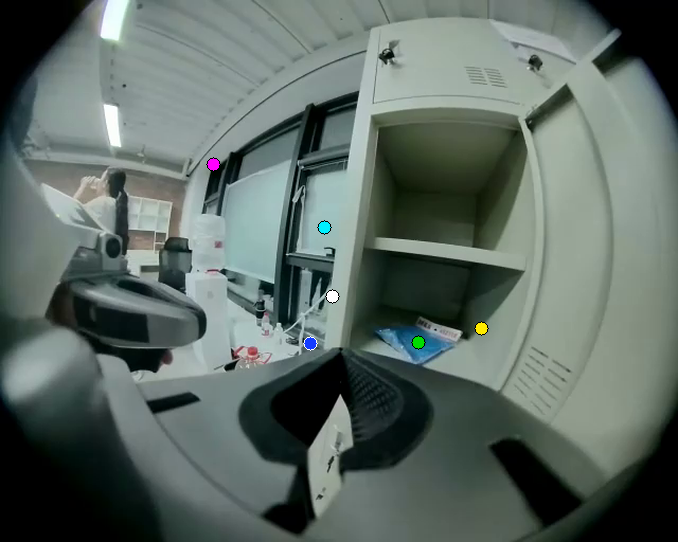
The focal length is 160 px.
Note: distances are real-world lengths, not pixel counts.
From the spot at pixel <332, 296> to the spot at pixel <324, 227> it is forty inches.
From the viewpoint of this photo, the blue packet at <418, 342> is twelve inches away.
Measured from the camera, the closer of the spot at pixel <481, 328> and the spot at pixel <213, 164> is the spot at pixel <481, 328>.
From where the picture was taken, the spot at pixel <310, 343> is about forty-nine inches away.
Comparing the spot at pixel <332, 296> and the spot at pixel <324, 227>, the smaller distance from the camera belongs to the spot at pixel <332, 296>.
